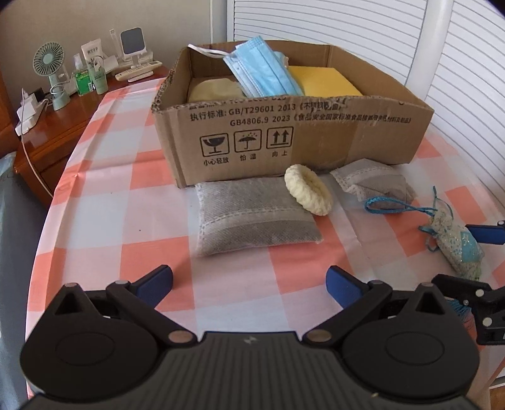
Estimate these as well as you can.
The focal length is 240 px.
* **distance the yellow sponge at [321, 80] to the blue face mask at [261, 73]:** 7.8 centimetres.
* **the grey pouch grasp width:** 7.6 centimetres.
* **the cardboard box or the blue face mask farther away:** The blue face mask.
* **lens-to-grey pouch distance:** 15.8 centimetres.
